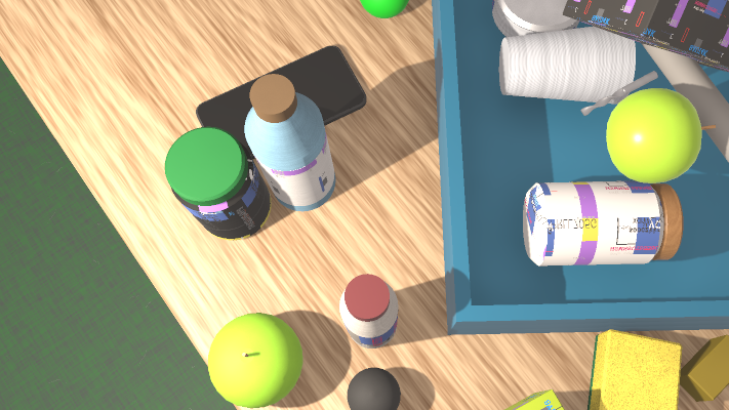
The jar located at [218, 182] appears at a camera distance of 47.8 cm.
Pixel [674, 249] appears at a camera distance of 50.2 cm.
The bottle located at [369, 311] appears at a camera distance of 42.4 cm.
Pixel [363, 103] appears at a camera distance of 60.3 cm.
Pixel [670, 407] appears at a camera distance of 48.0 cm.
